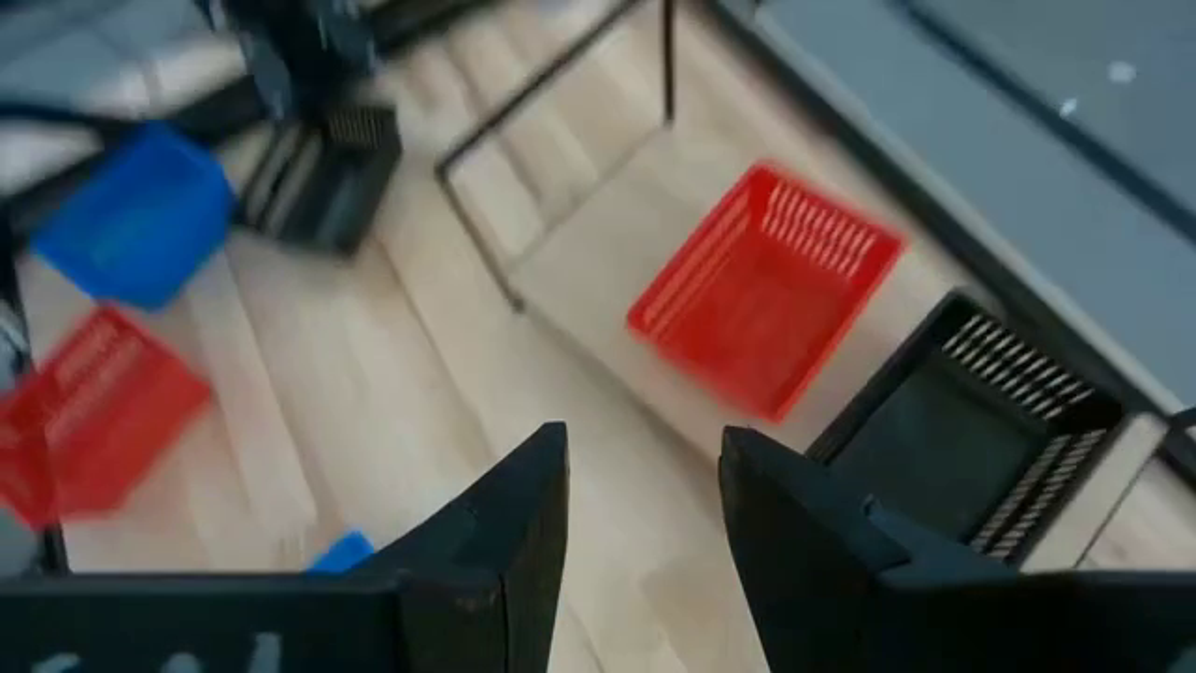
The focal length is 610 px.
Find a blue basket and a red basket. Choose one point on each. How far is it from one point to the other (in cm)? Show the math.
Blue basket: pixel (156, 180), depth ≈ 59.8 cm
Red basket: pixel (744, 311), depth ≈ 45.2 cm
Gap across the image ≈ 56.4 cm
Depth gap = 59.8 - 45.2 = 14.6 cm
Straight-line distance = √(gap across the image² + depth gap²) = √(56.4² + 14.6²) = 58.3 cm
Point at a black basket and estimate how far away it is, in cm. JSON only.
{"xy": [974, 432], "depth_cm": 40.7}
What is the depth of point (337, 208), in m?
0.564
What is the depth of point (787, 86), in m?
0.585
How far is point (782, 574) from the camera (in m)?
0.081
